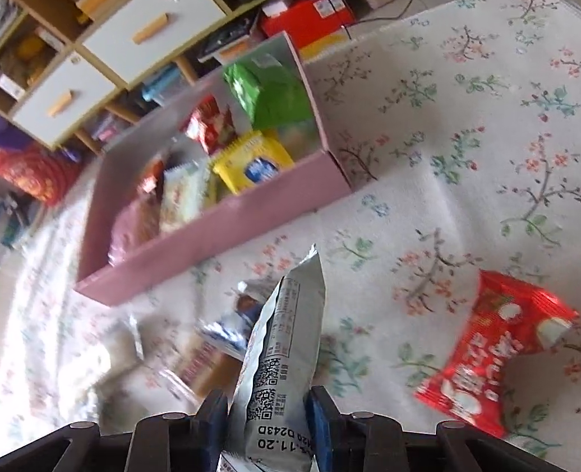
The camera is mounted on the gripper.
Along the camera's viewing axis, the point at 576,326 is 6.8 in out.
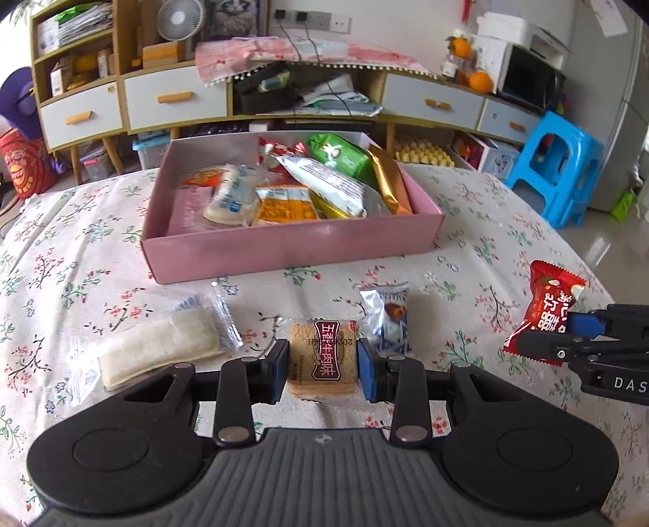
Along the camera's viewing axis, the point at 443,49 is 40.3 in out.
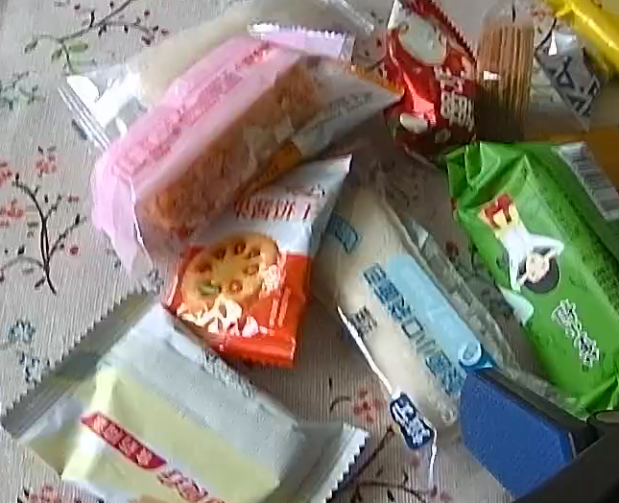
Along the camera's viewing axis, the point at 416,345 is 8.2 in out.
